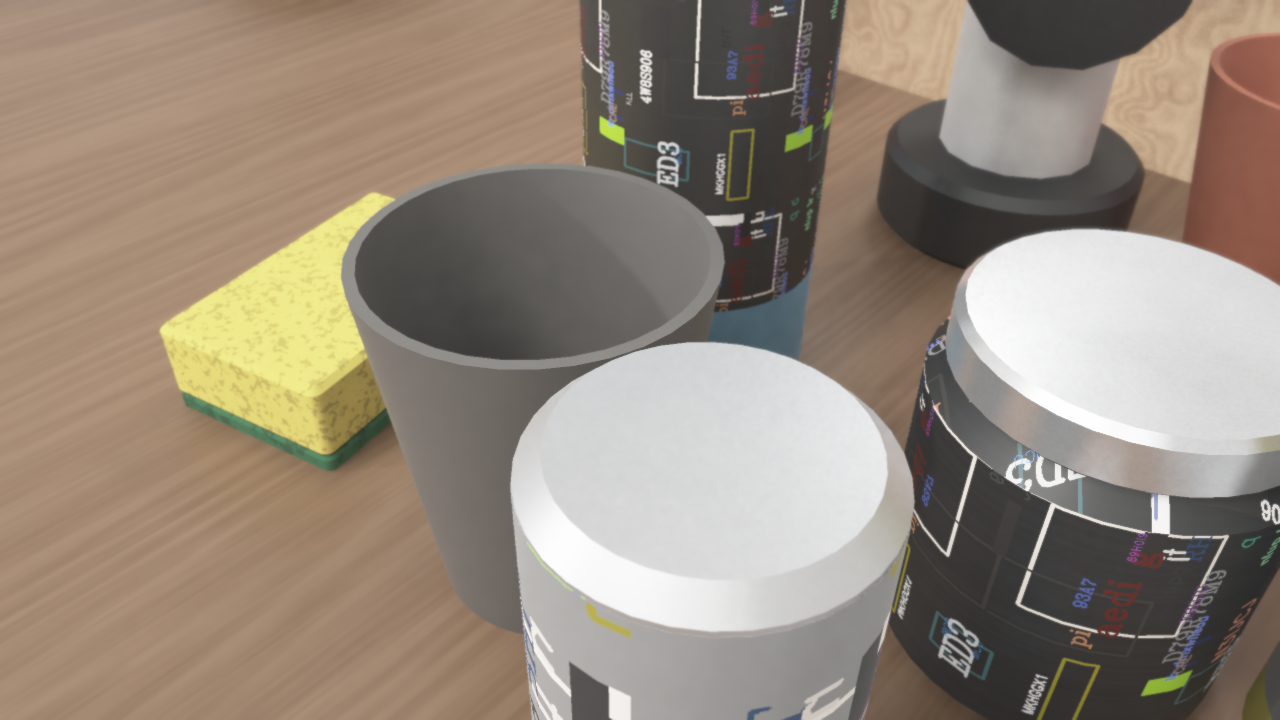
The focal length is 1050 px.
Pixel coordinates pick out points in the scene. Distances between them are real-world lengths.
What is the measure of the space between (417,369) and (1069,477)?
0.13 m

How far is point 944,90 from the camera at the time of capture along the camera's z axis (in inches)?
34.78

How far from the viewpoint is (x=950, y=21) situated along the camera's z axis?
33.52 inches

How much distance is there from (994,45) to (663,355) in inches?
11.31

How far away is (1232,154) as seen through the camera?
0.38 meters

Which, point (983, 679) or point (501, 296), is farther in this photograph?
point (501, 296)

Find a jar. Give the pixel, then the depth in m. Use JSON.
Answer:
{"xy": [1092, 478], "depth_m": 0.206}

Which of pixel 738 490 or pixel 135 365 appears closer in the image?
pixel 738 490

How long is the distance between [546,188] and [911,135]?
8.48 inches

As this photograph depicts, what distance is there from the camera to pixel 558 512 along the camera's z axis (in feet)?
0.42

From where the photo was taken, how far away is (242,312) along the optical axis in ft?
1.09

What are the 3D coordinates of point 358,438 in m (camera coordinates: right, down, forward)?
(-0.088, 0.025, 0.328)

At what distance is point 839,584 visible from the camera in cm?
12.2

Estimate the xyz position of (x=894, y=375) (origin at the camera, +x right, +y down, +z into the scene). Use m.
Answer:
(0.088, 0.005, 0.363)

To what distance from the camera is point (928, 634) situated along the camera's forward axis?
253 mm

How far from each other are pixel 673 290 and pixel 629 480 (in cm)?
13.8

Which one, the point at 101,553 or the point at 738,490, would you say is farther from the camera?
the point at 101,553

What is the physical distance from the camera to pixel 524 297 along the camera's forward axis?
0.29 meters
